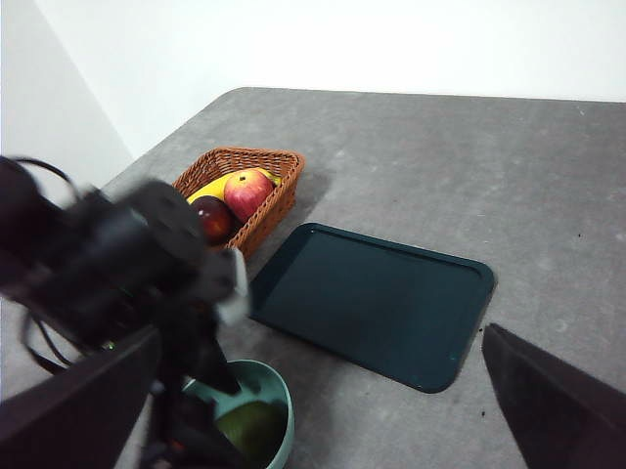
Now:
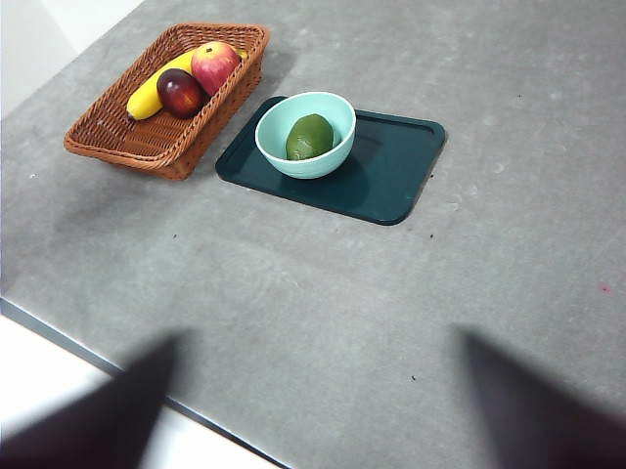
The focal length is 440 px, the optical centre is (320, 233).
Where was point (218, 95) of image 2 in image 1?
[247, 226]
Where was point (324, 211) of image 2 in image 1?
[354, 365]
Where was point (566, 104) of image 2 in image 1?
out of view
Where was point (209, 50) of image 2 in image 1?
[243, 178]
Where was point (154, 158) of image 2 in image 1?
hidden
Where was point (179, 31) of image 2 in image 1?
[217, 155]
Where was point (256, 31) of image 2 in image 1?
[291, 158]
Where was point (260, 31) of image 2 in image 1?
[295, 158]
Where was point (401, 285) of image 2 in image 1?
out of view
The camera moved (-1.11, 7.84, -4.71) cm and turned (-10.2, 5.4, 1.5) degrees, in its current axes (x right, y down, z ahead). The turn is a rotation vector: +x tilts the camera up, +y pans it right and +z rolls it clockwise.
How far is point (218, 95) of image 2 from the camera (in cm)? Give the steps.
Same point in image 1: (247, 226)
Lens distortion: small
Without the rotation = (247, 226) rotated by (10.2, -5.4, -1.5) degrees = (200, 148)
Disparity in y = 148 − 95 = 53 px
Pixels from centre = 148 − 233 = -85 px
Depth = (focal length × move down − pixels from centre × move ahead) ÷ disparity = (440 × 7.84 − (-85) × (-4.71)) ÷ 53 = (3449.6 − 400.35) ÷ 53 = 3049.25 ÷ 53 = 57.5 cm
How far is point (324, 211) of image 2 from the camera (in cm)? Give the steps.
Same point in image 1: (354, 365)
Lens distortion: small
Without the rotation = (354, 365) rotated by (10.2, -5.4, -1.5) degrees = (314, 282)
Disparity in y = 282 − 211 = 71 px
Pixels from centre = 282 − 233 = 49 px
Depth = (focal length × move down − pixels from centre × move ahead) ÷ disparity = (440 × 7.84 − 49 × (-4.71)) ÷ 71 = (3449.6 − (-230.79)) ÷ 71 = 3680.39 ÷ 71 = 51.8 cm
